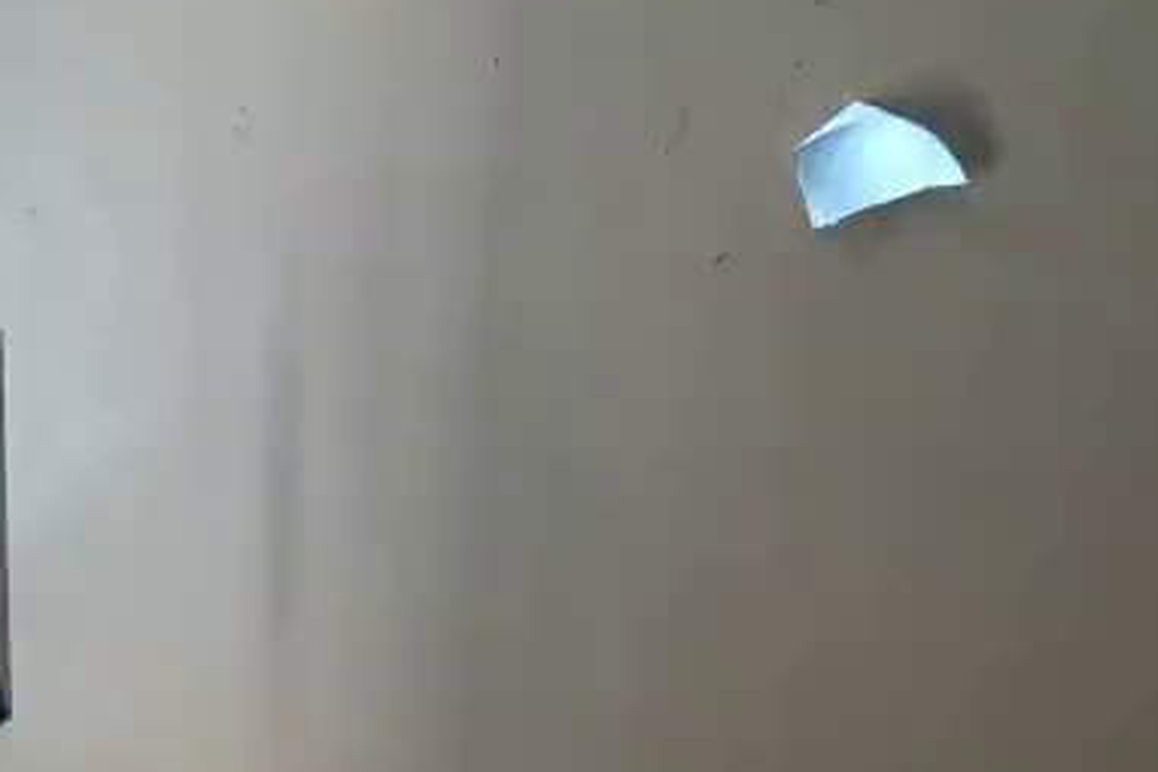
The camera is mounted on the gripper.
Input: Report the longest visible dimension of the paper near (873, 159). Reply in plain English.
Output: Somewhere around 6.1 centimeters.
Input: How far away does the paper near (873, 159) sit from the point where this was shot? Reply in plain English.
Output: The depth is 51.4 centimeters.
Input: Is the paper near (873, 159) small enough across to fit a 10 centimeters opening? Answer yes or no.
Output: Yes
